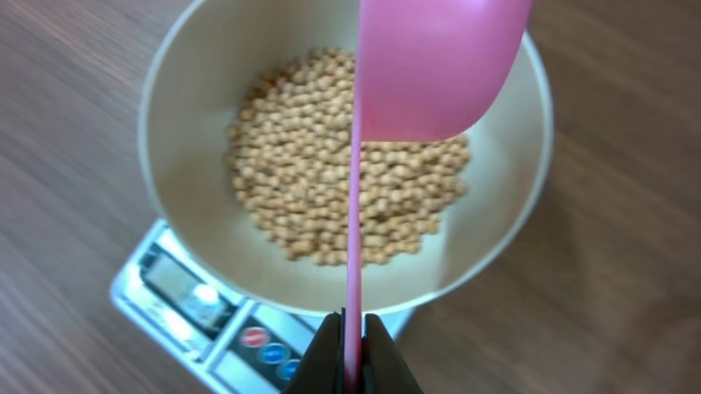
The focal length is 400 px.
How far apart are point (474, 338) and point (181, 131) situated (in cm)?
19.7

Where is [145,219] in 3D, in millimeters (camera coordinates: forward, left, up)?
(262, 135, -15)

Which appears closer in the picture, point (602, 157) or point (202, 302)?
point (202, 302)

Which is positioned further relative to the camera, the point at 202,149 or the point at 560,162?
the point at 560,162

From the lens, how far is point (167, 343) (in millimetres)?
230

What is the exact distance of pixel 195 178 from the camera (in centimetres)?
18.7

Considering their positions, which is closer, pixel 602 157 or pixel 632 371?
pixel 632 371

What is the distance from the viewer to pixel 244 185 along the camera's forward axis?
21.0 cm

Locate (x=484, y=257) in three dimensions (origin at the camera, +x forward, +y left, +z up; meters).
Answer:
(0.145, -0.049, -0.022)

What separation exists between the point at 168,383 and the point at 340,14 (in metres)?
0.237

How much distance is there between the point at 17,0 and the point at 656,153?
481mm

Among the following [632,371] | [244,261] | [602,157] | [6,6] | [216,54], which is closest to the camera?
[244,261]

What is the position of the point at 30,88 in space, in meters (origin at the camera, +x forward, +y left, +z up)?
(0.289, 0.236, 0.080)

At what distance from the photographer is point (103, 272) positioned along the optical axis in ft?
0.840

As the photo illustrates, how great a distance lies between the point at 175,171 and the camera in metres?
0.174

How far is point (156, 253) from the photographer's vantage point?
0.781ft

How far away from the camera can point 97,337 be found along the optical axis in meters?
0.247

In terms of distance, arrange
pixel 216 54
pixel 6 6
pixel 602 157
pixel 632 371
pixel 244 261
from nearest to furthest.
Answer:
1. pixel 244 261
2. pixel 216 54
3. pixel 632 371
4. pixel 602 157
5. pixel 6 6

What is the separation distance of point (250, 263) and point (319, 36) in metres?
0.134

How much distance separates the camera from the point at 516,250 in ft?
0.805

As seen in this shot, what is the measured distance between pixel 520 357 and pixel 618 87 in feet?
0.630

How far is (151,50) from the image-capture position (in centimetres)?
29.1

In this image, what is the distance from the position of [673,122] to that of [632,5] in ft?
0.303
